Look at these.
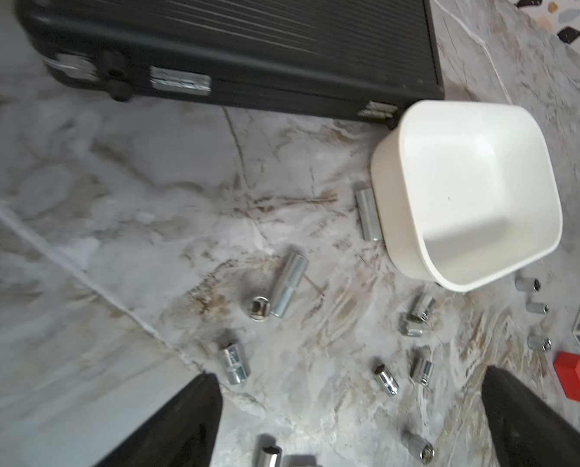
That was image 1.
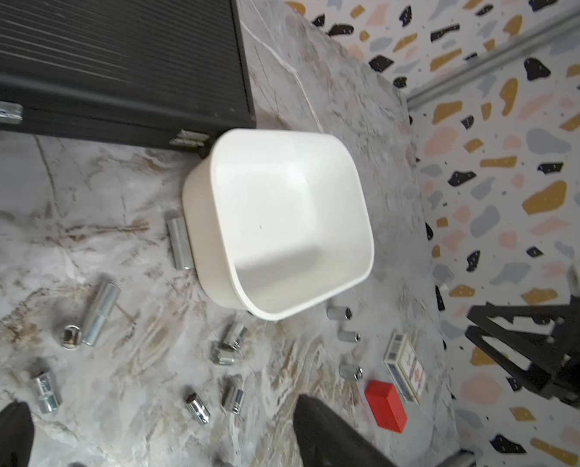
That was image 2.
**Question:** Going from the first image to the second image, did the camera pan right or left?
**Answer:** Right

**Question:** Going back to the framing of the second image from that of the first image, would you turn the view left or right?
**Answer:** Right

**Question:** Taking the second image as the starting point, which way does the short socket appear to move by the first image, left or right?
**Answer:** Right

